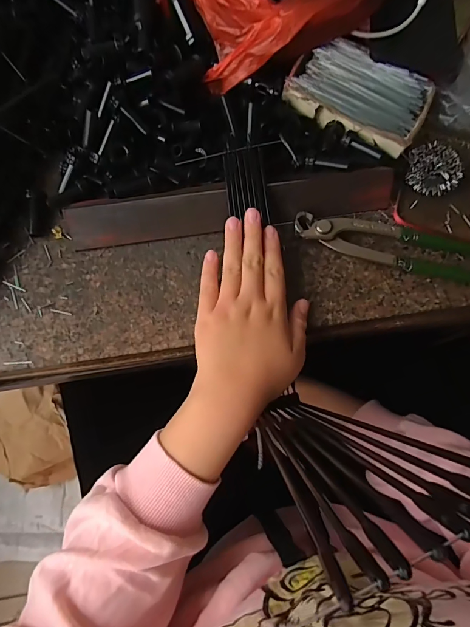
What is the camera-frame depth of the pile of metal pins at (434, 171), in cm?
33.8
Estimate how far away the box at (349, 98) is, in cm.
33.8
